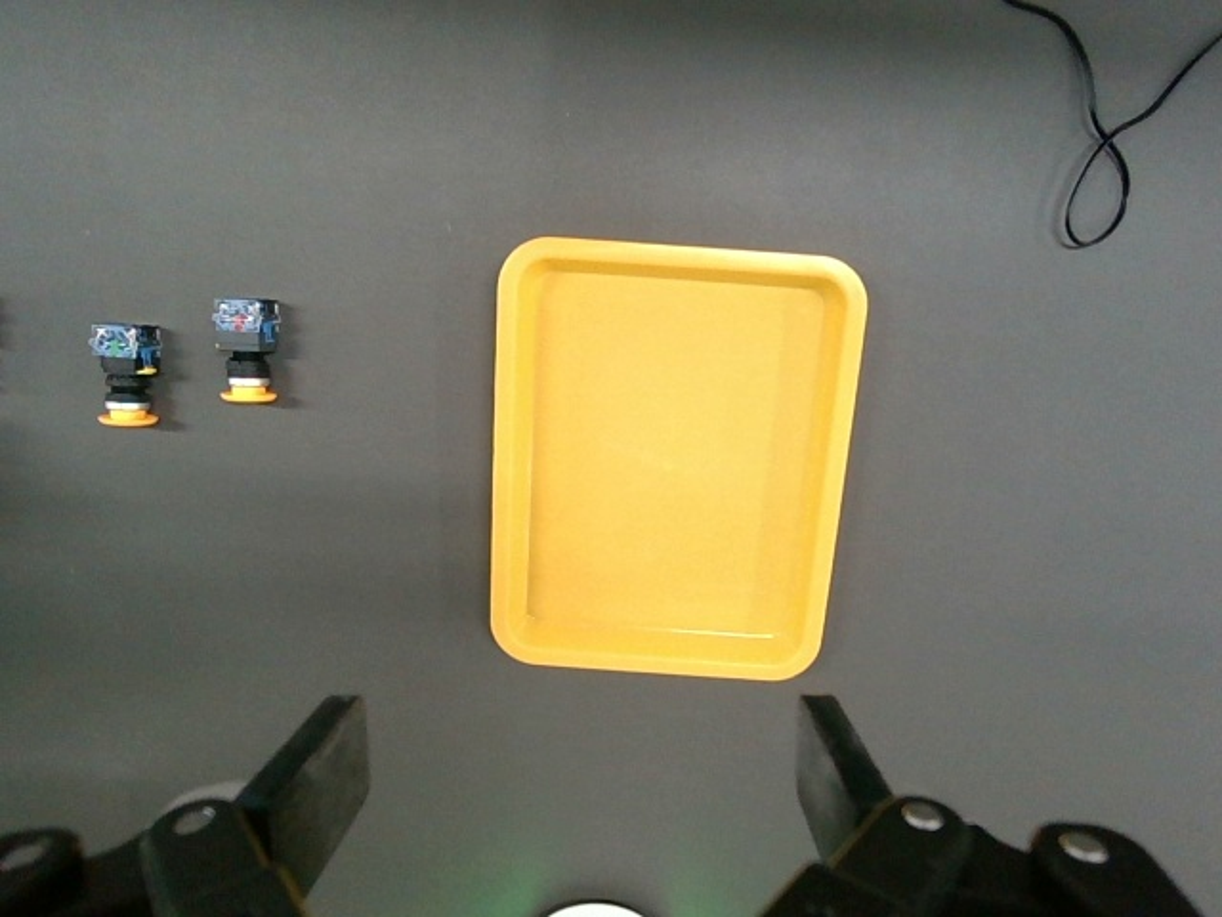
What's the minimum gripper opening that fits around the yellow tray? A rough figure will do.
Approximately 0.26m.
